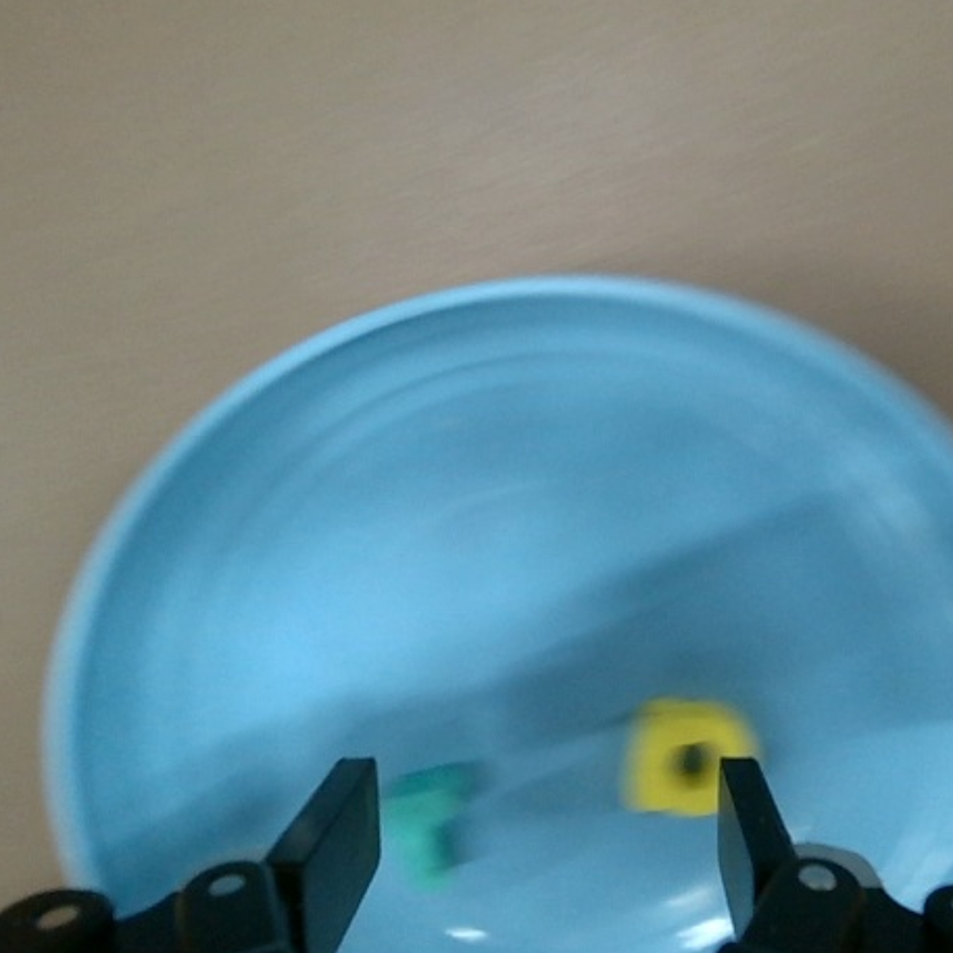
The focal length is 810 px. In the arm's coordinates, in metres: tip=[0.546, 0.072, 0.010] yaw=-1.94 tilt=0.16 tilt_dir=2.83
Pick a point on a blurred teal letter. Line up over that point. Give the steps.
Blurred teal letter: at (426, 812)
Spot straight below the gripper: (550, 762)
Gap right in the image ≈ -0.026 m
Gap up in the image ≈ -0.009 m
Image right, in the arm's axes = (cos(yaw), sin(yaw)) = (cos(-1.94), sin(-1.94)) = (-0.361, -0.933)
Image up, in the arm's axes = (-sin(yaw), cos(yaw)) = (0.933, -0.361)
Move = gap right × image right + gap up × image up = -0.026 × (-0.361, -0.933) + (-0.009) × (0.933, -0.361) = (0.001, 0.028) m
Goal = tip + move = (0.546, 0.072) + (0.001, 0.028) = (0.547, 0.100) m
Length of the move = √(0.001² + 0.028²) = 0.028 m
Lined up already (within 0.02 m)? 0.028 ≥ 0.02, so no
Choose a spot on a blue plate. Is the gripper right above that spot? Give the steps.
Blue plate: at (551, 457)
Spot straight below the gripper: (550, 762)
Gap right in the image ≈ 0.002 m
Gap up in the image ≈ 0.067 m
Image right, in the arm's axes = (cos(yaw), sin(yaw)) = (cos(-1.94), sin(-1.94)) = (-0.361, -0.933)
Image up, in the arm's axes = (-sin(yaw), cos(yaw)) = (0.933, -0.361)
Move = gap right × image right + gap up × image up = 0.002 × (-0.361, -0.933) + 0.067 × (0.933, -0.361) = (0.062, -0.026) m
Goal = tip + move = (0.546, 0.072) + (0.062, -0.026) = (0.608, 0.046) m
Length of the move = √(0.062² + (-0.026)²) = 0.067 m
Lined up (within 0.02 m)? 0.067 ≥ 0.02, so no
